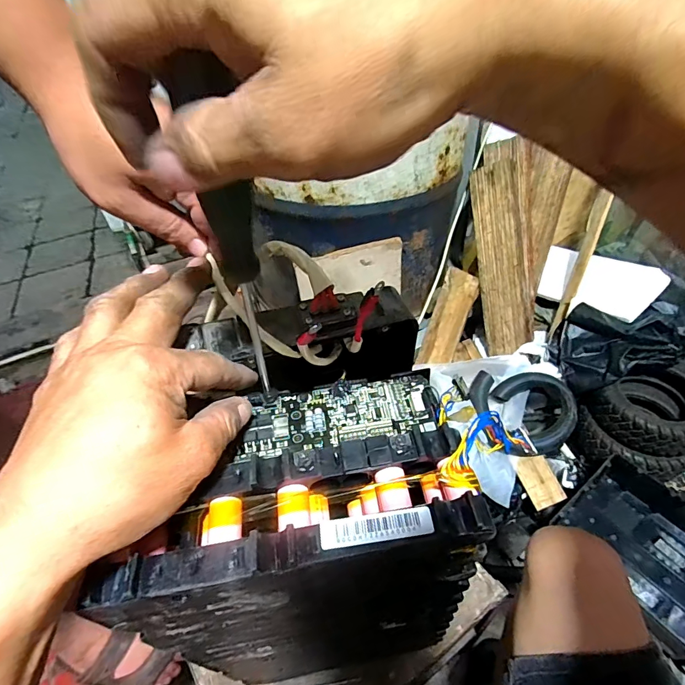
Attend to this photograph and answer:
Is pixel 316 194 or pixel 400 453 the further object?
pixel 316 194

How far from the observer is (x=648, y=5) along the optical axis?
11.3 cm

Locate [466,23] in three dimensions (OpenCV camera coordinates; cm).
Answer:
(3.5, -8.7, 12.5)

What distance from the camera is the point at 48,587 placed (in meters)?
0.167

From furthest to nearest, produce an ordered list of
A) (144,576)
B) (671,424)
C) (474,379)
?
(474,379)
(671,424)
(144,576)

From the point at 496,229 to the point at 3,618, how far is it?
3.370ft

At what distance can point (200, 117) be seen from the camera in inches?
6.11

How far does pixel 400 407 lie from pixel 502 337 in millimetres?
796

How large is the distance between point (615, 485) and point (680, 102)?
0.986m

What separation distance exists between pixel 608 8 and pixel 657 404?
3.639ft

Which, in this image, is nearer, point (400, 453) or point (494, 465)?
point (400, 453)

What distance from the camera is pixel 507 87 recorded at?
136mm

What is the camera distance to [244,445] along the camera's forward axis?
0.283m

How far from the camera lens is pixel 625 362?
848 mm

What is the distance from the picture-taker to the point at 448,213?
3.269 feet

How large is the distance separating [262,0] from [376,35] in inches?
1.27

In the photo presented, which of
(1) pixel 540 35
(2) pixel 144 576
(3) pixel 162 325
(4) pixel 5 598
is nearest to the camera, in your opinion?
(1) pixel 540 35

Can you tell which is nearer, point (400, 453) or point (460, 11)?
point (460, 11)

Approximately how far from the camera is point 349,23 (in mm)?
127

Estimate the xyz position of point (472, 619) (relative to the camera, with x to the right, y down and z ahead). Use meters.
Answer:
(0.158, 0.337, 0.463)

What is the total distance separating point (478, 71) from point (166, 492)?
20.7 cm

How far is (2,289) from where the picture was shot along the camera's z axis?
1663 millimetres

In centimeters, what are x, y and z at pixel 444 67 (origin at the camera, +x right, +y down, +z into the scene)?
(3.1, -7.9, 13.1)
